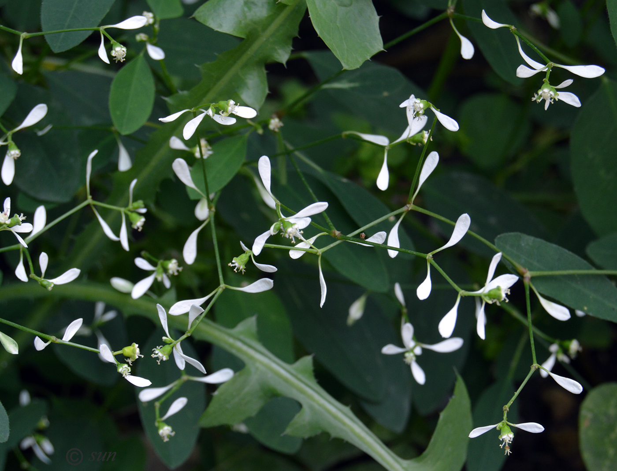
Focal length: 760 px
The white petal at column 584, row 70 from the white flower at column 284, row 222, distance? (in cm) 10.2 cm
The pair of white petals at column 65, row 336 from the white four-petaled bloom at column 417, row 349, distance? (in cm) 12.4 cm
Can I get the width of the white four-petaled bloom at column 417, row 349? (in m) 0.029 m
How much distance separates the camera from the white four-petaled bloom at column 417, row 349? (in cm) 27.8 cm
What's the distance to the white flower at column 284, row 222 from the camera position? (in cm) 22.3 cm
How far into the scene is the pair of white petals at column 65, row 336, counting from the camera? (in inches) 8.9 in
